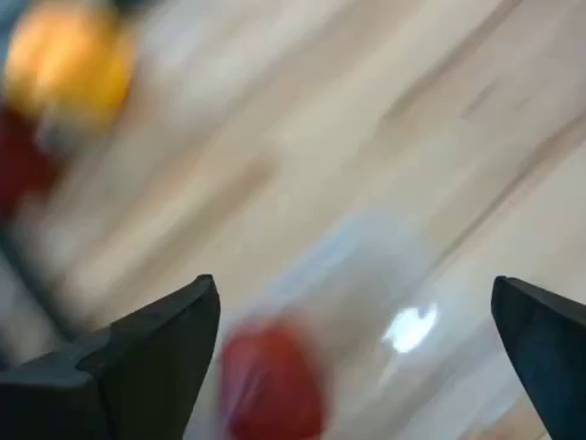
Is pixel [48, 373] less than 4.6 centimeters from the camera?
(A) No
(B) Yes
(A)
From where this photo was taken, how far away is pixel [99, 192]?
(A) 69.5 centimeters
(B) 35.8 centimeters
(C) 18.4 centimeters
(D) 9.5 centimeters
(B)
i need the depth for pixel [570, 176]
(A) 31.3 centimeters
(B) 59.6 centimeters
(A)
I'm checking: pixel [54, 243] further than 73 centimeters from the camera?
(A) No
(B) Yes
(A)
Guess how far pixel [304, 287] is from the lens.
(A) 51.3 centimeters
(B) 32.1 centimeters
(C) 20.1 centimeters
(B)
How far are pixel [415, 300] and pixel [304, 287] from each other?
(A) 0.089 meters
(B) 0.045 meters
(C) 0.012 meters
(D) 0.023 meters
(A)
